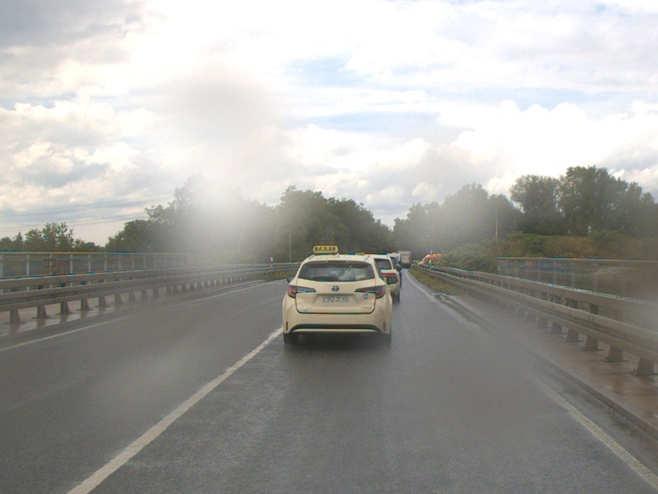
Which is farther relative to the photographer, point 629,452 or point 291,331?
point 291,331

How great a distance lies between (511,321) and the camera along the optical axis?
60.2 ft

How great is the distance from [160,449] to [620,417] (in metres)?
4.07

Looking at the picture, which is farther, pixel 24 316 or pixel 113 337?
pixel 24 316

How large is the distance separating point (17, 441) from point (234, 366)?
4.59m

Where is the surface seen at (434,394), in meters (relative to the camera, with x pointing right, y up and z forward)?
(1.13, -1.51, 9.41)

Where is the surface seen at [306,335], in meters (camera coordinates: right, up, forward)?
(-0.34, -1.28, 13.61)

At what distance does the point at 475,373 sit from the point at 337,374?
1.72 metres

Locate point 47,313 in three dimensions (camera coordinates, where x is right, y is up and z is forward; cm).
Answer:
(-585, -132, 1897)

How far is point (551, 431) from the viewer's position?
7457 millimetres

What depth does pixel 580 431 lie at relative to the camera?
739 cm

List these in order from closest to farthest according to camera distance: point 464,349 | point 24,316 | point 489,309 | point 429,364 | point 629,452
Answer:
point 629,452, point 429,364, point 464,349, point 24,316, point 489,309

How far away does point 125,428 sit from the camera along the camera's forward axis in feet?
25.3

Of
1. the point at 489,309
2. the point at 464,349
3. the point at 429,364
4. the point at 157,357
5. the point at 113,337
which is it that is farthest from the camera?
the point at 489,309

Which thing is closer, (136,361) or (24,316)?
(136,361)

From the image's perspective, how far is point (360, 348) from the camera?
14.0 m

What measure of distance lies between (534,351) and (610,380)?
3.82 metres

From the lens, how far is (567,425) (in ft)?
25.3

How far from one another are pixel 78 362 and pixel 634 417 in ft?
25.7

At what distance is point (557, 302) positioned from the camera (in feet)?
50.9

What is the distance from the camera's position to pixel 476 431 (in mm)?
7602

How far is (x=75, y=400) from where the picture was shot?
30.1 feet

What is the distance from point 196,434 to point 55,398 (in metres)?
2.54
